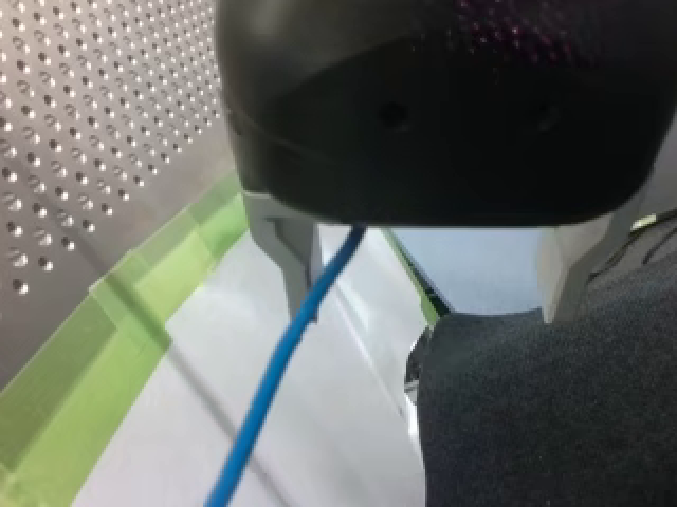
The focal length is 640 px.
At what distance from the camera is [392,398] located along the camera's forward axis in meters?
0.65

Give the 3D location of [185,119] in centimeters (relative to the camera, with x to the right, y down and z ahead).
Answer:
(-10.8, -9.5, 46.9)

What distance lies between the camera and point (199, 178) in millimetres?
451

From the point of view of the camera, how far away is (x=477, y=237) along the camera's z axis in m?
0.97

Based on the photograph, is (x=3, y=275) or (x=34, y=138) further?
(x=34, y=138)

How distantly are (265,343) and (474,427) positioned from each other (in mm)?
298

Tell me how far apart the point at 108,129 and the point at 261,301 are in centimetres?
15.0

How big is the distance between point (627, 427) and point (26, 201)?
50.9 cm

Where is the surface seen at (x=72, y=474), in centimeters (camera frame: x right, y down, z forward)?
(-10.8, 9.1, 27.0)

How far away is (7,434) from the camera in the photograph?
253mm

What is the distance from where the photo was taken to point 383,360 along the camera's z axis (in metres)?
0.66

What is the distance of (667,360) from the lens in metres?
0.58

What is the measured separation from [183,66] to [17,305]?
10.74 inches

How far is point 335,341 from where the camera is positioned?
22.02 inches

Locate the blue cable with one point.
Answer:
(278,370)

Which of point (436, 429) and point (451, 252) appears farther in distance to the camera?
point (451, 252)

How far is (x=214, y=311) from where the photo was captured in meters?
0.40

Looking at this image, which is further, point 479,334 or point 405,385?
point 479,334
